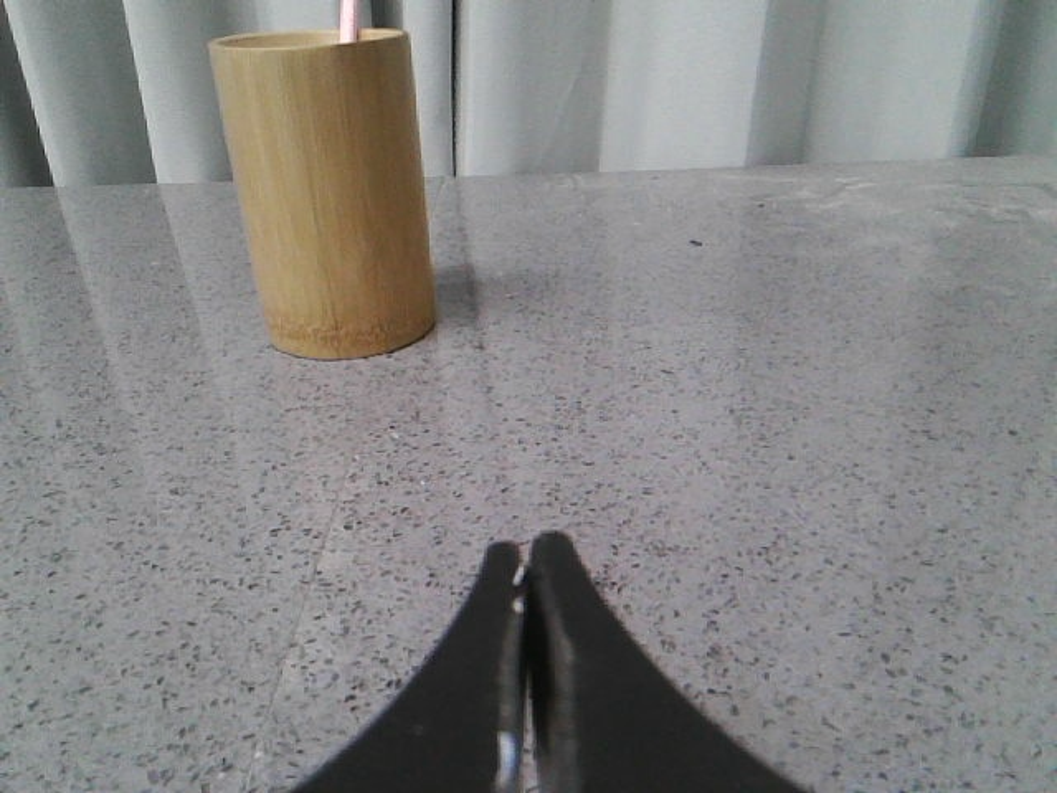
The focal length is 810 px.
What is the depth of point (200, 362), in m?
0.36
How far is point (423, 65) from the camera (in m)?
0.62
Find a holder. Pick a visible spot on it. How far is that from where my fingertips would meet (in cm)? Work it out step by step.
Where the fingertips would meet: at (543, 600), depth: about 11.7 cm
Holder: at (327, 192), depth: about 32.1 cm
Ahead = object depth - fingertip depth = 32.1 - 11.7 = 20.4 cm
Right of the fingertips: about -8.0 cm
Down from the fingertips: about -10.5 cm
Total distance = sqrt(ahead^2 + right^2 + down^2) = sqrt(20.4^2 + (-8.0)^2 + (-10.5)^2) = 24.3 cm
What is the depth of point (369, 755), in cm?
6.6
